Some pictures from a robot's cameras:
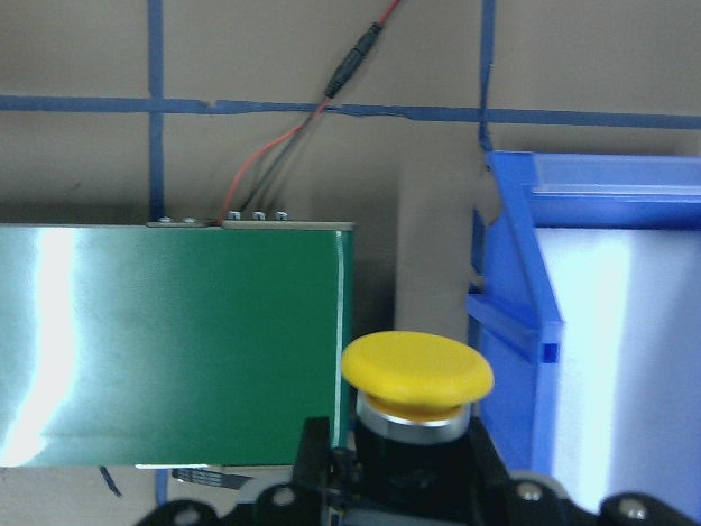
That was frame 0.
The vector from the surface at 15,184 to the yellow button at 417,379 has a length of 14 inches.
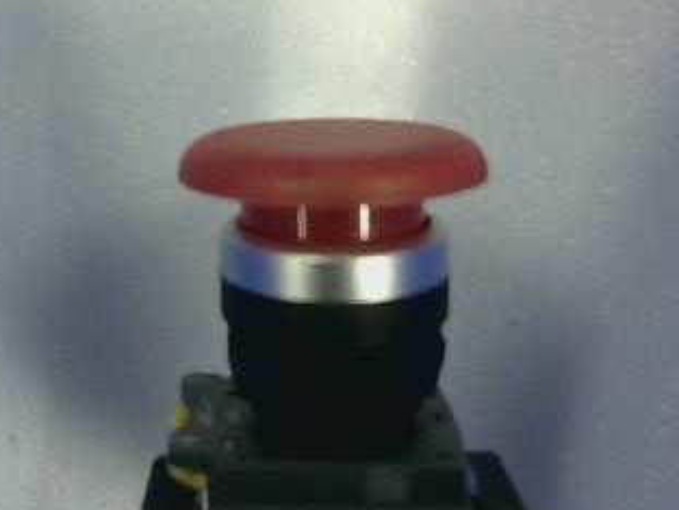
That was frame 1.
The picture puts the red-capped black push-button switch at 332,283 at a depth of 5 inches.
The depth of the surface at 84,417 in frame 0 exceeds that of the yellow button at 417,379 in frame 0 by 7 inches.
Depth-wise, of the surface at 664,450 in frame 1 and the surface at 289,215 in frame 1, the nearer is the surface at 289,215 in frame 1.
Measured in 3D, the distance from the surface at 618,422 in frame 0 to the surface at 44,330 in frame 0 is 16 inches.
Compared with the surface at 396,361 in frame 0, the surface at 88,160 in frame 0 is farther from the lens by 9 inches.
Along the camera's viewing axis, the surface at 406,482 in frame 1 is 5 inches out.
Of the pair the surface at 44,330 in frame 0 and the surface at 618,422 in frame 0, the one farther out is the surface at 618,422 in frame 0.
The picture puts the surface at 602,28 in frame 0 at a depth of 15 inches.
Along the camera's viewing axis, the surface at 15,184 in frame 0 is 15 inches out.
